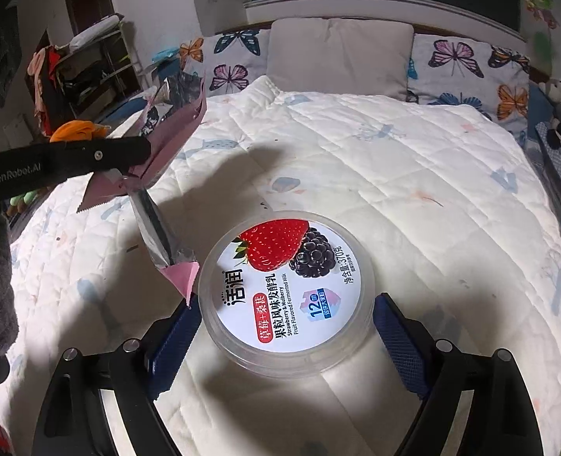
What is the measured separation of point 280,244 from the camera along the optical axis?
0.124 m

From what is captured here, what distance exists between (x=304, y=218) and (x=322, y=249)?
0.023 metres

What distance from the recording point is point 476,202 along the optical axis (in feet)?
0.501

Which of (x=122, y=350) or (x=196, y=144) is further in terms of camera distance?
(x=196, y=144)

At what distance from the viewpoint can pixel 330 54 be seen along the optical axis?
71.5 centimetres

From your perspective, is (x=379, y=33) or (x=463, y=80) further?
(x=379, y=33)

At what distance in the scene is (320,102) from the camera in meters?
0.299

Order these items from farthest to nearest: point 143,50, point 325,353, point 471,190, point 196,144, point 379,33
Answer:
point 143,50 → point 379,33 → point 196,144 → point 471,190 → point 325,353

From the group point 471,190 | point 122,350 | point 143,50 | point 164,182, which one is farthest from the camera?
point 143,50

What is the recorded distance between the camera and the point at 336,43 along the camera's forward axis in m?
0.687

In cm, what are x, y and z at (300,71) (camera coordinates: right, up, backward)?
(7.2, 60.9, -79.5)

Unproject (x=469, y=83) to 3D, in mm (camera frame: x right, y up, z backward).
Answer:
(663, 518, -532)

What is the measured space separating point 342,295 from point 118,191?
143mm

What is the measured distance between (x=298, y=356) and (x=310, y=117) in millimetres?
266

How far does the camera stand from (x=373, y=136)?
0.227 m

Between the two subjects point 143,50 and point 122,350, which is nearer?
point 122,350

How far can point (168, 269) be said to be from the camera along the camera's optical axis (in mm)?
94

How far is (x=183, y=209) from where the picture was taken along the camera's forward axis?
0.649 feet

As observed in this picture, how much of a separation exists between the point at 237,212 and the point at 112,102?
2054 millimetres

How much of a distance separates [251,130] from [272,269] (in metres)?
0.208

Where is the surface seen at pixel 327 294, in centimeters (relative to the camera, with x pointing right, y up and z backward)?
(2.1, -3.0, -10.4)

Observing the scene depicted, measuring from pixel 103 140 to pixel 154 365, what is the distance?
4.63 inches

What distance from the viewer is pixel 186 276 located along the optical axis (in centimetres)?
9.1
